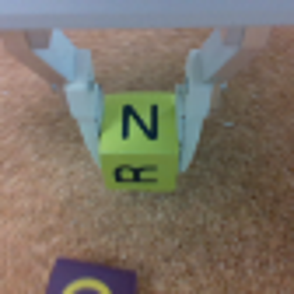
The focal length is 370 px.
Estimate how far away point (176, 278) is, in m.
0.187
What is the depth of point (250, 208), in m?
0.208
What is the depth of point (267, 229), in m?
0.201
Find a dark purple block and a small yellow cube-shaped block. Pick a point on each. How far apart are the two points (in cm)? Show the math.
Dark purple block: pixel (78, 278), depth ≈ 15.4 cm
Small yellow cube-shaped block: pixel (138, 148), depth ≈ 15.9 cm
Difference across the image ≈ 5.9 cm
Depth difference = 15.9 − 15.4 = 0.5 cm
Total distance = √(difference across the image² + depth difference²) = √(5.9² + 0.5²) = 5.9 cm
